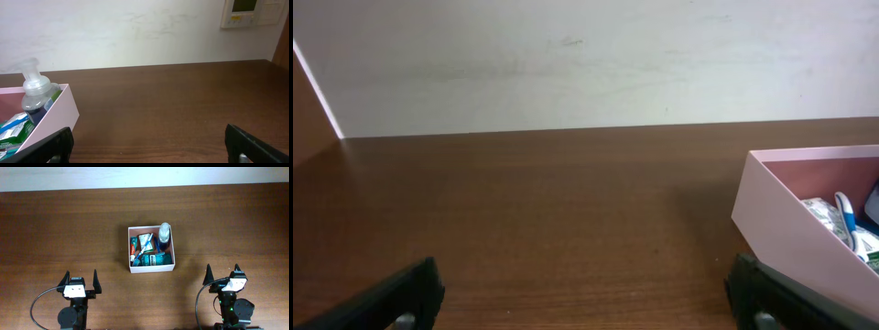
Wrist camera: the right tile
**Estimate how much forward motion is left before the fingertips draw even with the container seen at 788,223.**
approx. 14 centimeters

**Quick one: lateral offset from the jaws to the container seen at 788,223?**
right by 18 centimeters

